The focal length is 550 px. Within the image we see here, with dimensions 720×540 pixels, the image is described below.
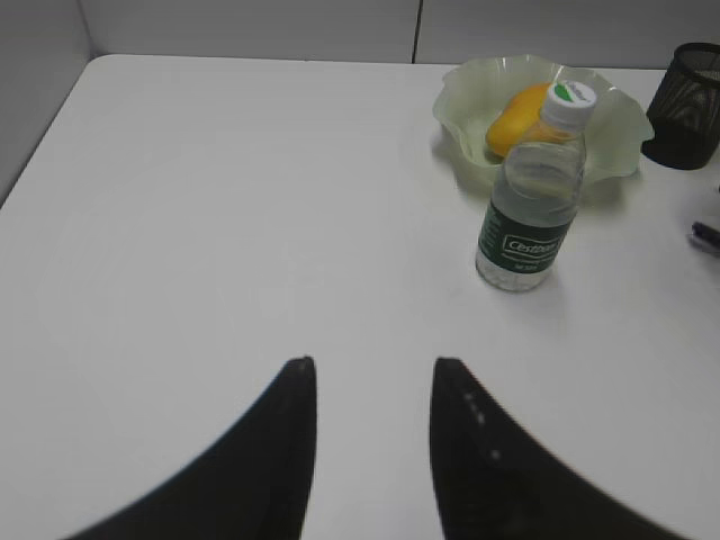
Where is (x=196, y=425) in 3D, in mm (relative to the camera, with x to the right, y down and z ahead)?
(-106, 114, 361)

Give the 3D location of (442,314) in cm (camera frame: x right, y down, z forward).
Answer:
(6.5, 5.0, 43.3)

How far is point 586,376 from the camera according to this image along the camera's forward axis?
15.82 inches

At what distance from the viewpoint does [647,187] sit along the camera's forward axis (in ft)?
1.83

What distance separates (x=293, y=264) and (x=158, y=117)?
260 mm

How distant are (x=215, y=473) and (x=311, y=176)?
478 millimetres

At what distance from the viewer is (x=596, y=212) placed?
528 mm

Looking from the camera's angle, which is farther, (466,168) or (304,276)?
(466,168)

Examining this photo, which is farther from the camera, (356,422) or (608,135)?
(608,135)

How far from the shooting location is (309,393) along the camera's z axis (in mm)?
105

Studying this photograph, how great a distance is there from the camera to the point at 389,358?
1.323ft

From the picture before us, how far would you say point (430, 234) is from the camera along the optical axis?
49.4 centimetres

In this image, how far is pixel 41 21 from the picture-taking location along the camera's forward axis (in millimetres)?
548

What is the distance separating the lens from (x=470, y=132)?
597 millimetres

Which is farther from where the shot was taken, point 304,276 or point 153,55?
point 153,55

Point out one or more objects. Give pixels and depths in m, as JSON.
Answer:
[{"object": "mango", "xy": [512, 119], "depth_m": 0.548}, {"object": "pen holder", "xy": [690, 90], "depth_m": 0.531}, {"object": "bottle", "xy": [530, 192], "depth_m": 0.384}, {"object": "plate", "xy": [460, 113], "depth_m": 0.586}]

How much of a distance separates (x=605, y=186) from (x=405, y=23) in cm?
30.4

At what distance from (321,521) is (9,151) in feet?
1.38
